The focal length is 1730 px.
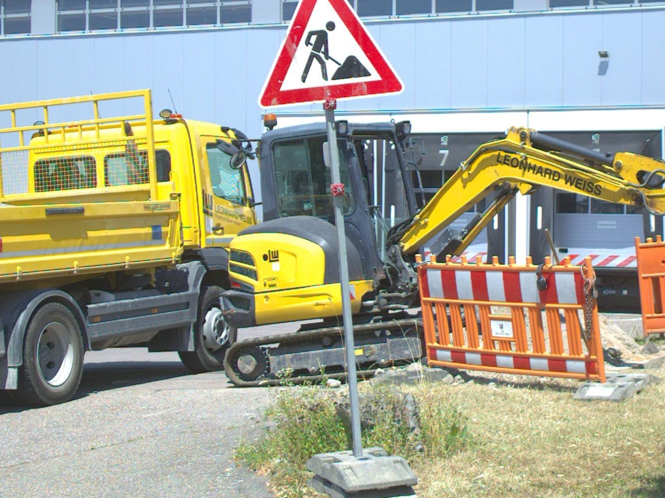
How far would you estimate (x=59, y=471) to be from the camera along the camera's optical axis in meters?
11.9

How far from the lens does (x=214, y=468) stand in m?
11.5

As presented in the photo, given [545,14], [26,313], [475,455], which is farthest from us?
[545,14]

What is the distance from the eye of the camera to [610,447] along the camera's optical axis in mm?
10933

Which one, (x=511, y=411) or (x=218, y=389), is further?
(x=218, y=389)

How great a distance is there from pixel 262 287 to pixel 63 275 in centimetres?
190

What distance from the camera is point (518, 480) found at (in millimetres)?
9784

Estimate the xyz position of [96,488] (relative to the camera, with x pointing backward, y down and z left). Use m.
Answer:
(-11.06, 1.53, 1.51)

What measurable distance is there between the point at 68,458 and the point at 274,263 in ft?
13.7

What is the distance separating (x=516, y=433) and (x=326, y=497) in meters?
2.64

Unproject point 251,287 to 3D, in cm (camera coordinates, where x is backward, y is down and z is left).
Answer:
(-1652, 36, 77)

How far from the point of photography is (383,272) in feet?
53.2

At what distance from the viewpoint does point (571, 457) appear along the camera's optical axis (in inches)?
411

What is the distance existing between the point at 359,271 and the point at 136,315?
248cm

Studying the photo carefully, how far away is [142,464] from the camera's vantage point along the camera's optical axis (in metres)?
12.1

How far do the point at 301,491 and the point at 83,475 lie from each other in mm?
2297

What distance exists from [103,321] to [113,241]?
778 mm

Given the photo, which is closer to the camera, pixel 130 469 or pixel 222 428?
pixel 130 469

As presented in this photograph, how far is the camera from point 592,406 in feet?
43.1

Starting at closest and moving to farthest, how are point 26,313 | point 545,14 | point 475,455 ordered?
point 475,455
point 26,313
point 545,14

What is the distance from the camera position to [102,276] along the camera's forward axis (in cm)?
1763

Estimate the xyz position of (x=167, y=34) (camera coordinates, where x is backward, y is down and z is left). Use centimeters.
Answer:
(-4816, -593, 462)

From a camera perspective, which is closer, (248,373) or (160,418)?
(160,418)
